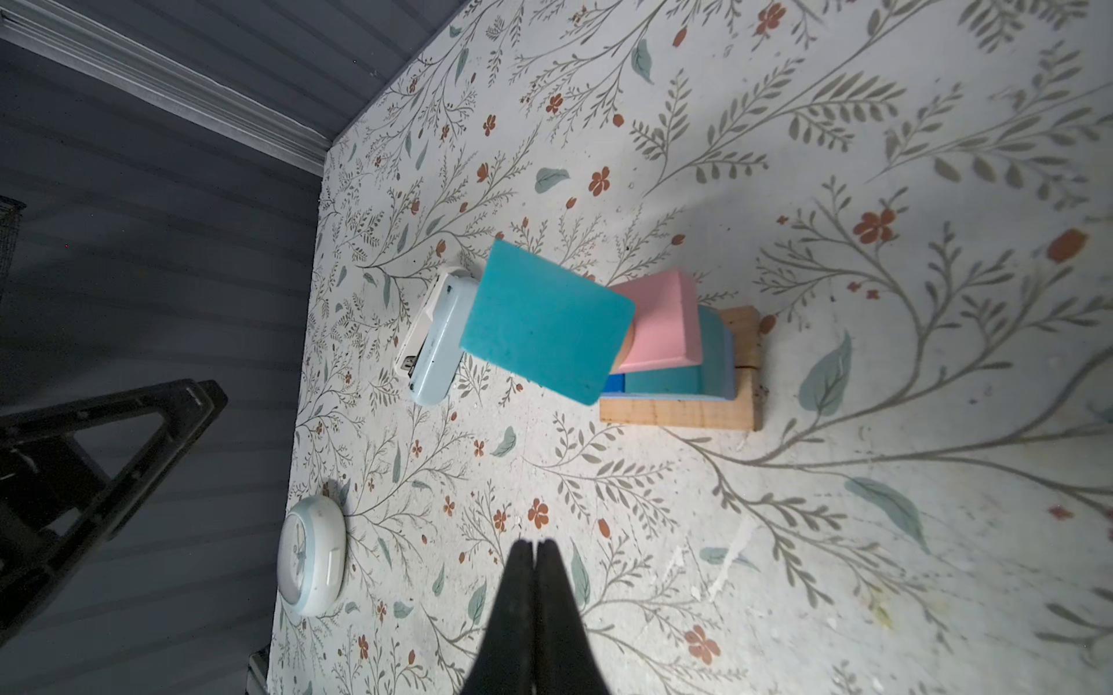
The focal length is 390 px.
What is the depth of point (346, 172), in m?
0.54
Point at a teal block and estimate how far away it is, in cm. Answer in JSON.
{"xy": [546, 326], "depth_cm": 10.2}
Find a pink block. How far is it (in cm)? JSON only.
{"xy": [666, 346], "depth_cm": 12.7}
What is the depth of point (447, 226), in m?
0.36
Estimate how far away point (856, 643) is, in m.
0.14
